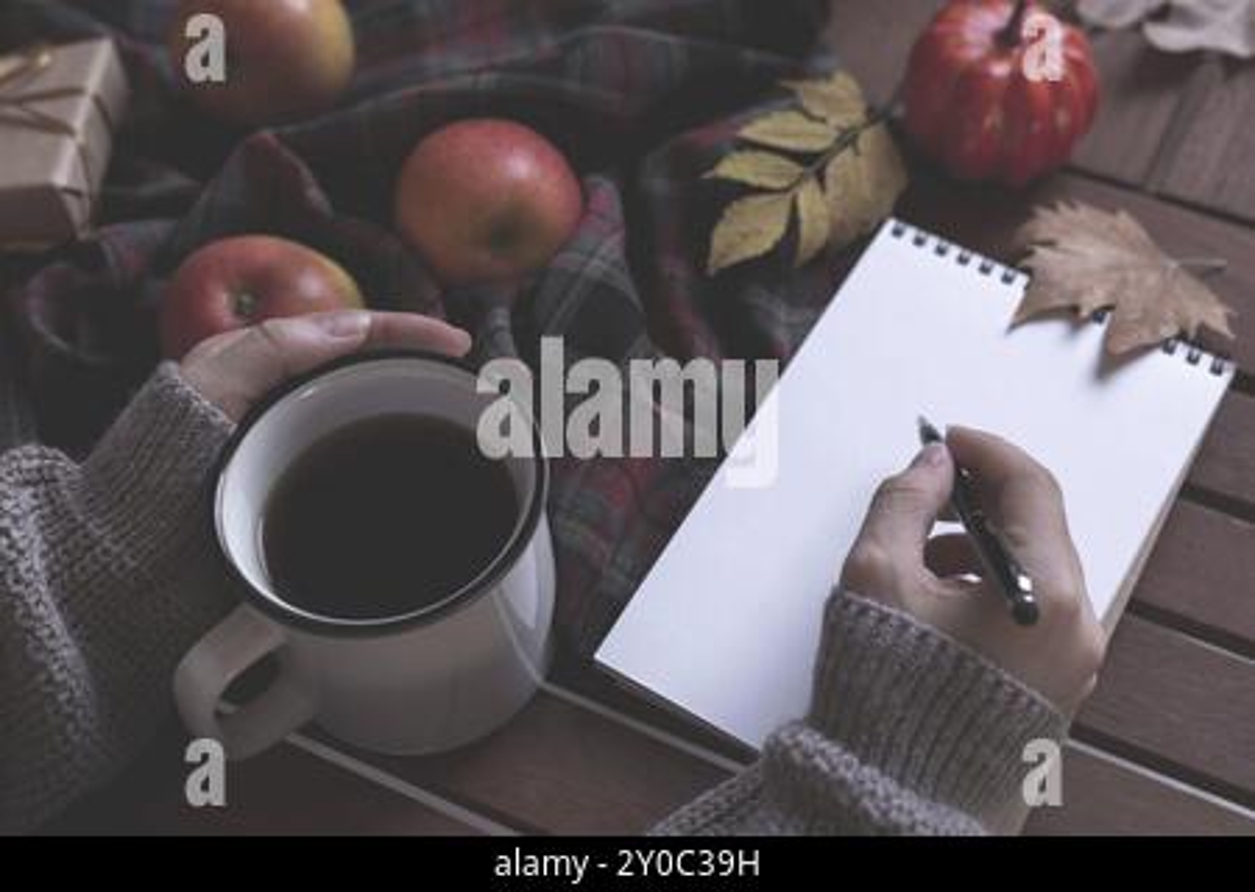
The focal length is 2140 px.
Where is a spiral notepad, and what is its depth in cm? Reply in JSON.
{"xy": [865, 433], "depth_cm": 68.5}
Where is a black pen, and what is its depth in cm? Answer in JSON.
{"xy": [988, 542], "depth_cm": 61.2}
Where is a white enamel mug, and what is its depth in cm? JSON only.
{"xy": [375, 653], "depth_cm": 57.7}
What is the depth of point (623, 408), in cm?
69.5
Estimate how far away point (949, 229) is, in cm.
73.4
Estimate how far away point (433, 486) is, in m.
0.615
